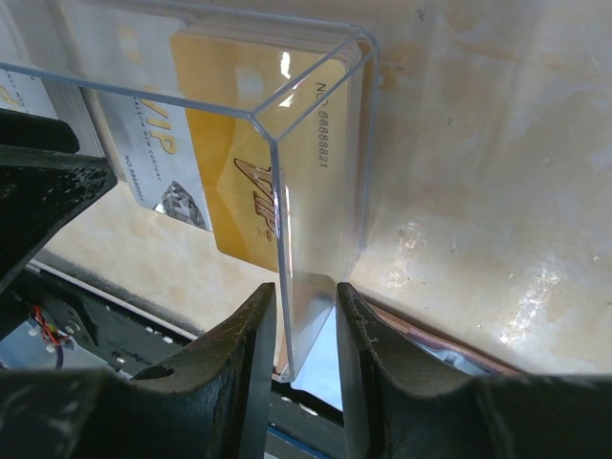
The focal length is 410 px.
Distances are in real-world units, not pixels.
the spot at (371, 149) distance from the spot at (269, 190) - 37 millimeters
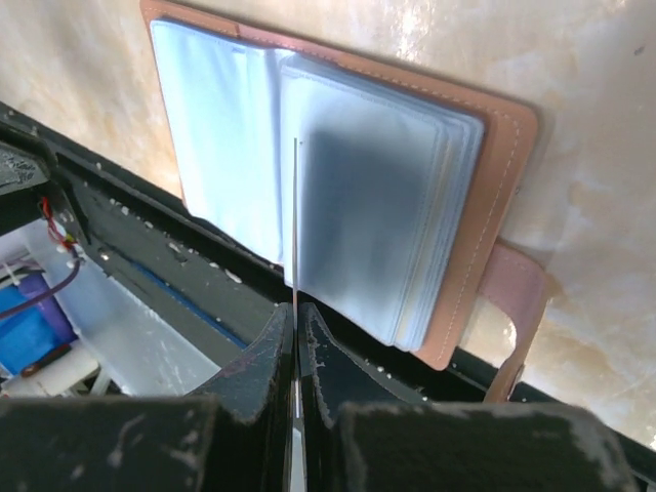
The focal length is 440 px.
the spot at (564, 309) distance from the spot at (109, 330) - 627 millimeters
